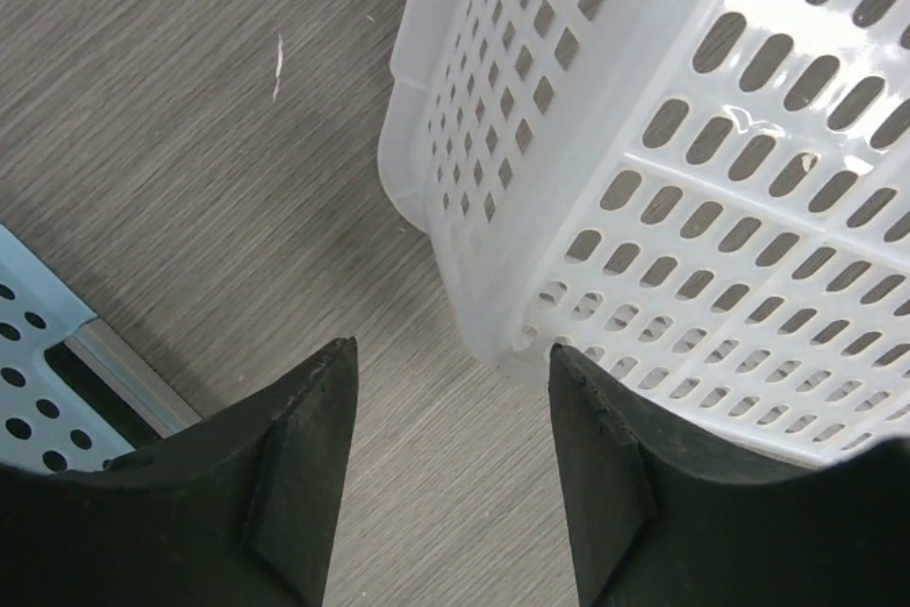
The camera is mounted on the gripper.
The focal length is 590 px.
Seen from the wrist camera, the large white plastic basket near x=712, y=161 is offset from the fingertips by 5.2 cm to the right.
Moving straight along its axis, the tool tip reaches the level of the large white plastic basket near x=712, y=161 after 1.0 cm.
